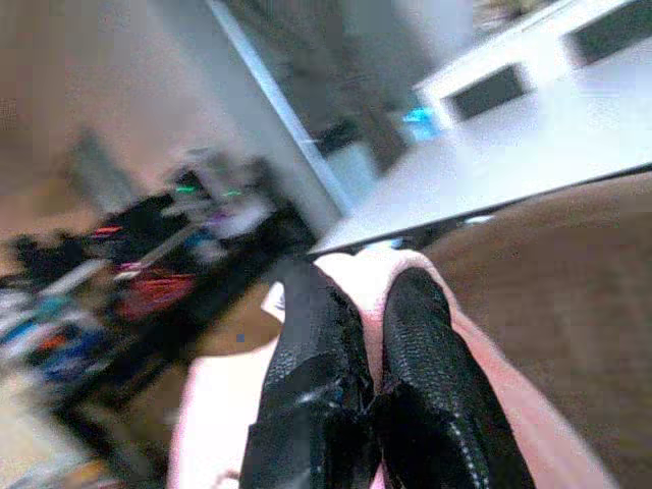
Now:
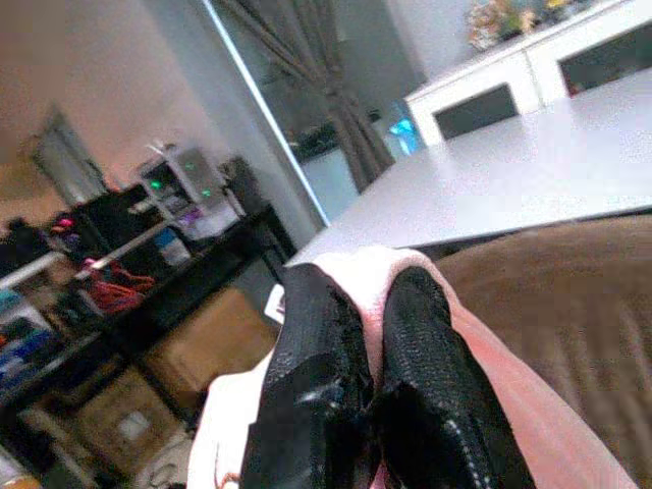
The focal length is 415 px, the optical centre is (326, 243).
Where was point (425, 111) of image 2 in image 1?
[439, 96]
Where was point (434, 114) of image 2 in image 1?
[448, 98]
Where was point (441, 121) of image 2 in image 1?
[455, 104]
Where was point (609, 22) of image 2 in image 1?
out of view
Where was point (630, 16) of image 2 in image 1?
out of view
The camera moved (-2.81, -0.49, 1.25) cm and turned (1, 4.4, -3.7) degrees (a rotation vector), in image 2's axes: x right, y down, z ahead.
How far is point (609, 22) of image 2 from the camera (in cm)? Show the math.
Same point in image 1: out of view, so can't triangulate
Depth ≈ 94.2 cm
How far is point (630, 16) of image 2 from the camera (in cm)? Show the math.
Same point in image 1: out of view, so can't triangulate
Depth ≈ 91.9 cm
